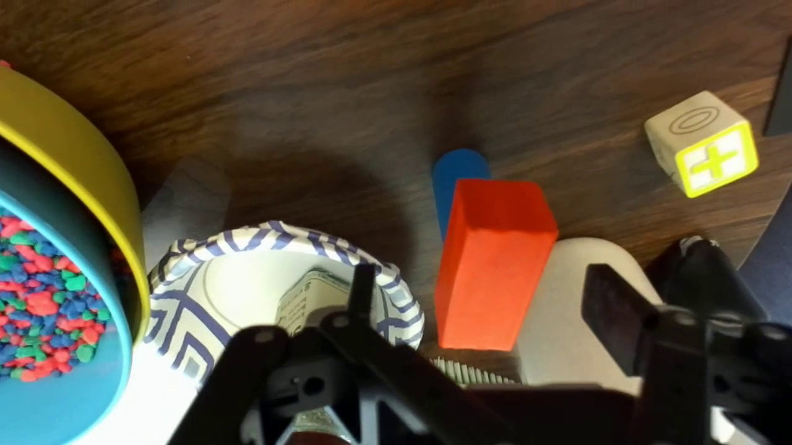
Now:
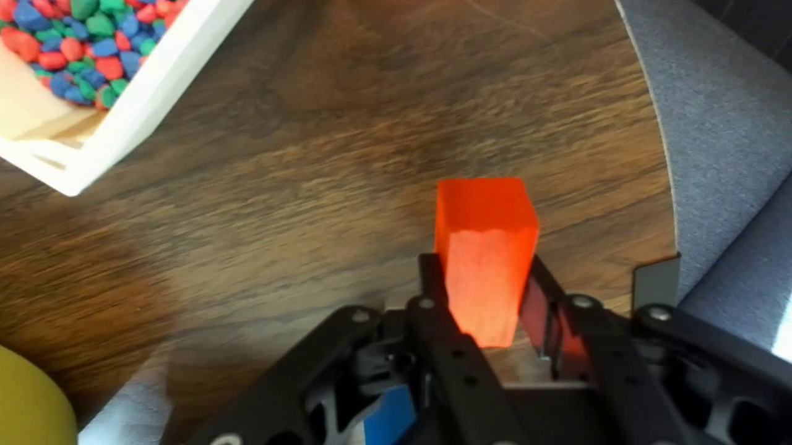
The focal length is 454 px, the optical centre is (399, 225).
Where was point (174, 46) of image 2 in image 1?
out of view
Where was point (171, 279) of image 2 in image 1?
[220, 17]
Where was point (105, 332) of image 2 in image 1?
[155, 87]
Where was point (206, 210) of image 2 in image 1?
out of view
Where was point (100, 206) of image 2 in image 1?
out of view
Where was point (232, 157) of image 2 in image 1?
out of view
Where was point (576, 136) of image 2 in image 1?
out of view
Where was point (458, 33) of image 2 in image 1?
out of view
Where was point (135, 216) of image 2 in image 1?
out of view
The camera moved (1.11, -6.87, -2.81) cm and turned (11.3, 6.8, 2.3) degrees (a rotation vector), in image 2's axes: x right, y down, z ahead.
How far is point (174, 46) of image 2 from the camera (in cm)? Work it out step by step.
In image 1: out of view, so can't triangulate
Estimated depth ≈ 11.5 cm
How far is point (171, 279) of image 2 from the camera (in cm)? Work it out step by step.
In image 1: (220, 17)
Lens distortion: small
With the camera's turn undone = (220, 17) rotated by (-11.3, -6.8, -2.3) degrees = (162, 118)
Parallax in y = 118 − 279 = -161 px
Pixels from centre = 118 − 225 = -107 px
Depth = (focal length × move down − pixels from centre × move ahead) ÷ parallax = (454 × (-6.87) − (-107) × (-2.81)) ÷ (-161) = (-3118.98 − 300.67) ÷ (-161) = -3419.65 ÷ (-161) = 21.2 cm
